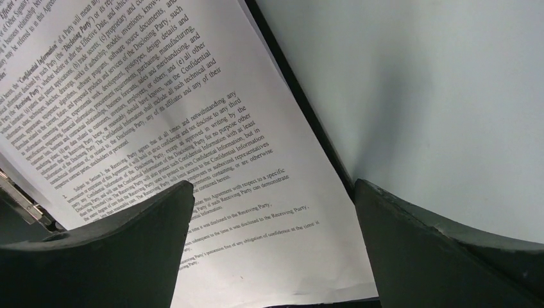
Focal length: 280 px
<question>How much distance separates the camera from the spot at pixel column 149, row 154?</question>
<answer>16.9cm</answer>
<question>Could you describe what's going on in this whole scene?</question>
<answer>A stack of white paper covered in printed text lies at an angle, with a bit of metal hardware at its left edge. Two dark gripper fingers reach in from the bottom of the view, one over the page and one near its right edge. A plain, pale surface fills the right side.</answer>
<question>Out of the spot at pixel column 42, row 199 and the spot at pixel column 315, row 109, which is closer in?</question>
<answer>the spot at pixel column 315, row 109</answer>
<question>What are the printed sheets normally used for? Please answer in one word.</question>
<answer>Reading</answer>
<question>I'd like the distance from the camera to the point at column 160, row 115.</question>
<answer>15.3cm</answer>
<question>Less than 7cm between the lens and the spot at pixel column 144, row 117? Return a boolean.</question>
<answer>false</answer>
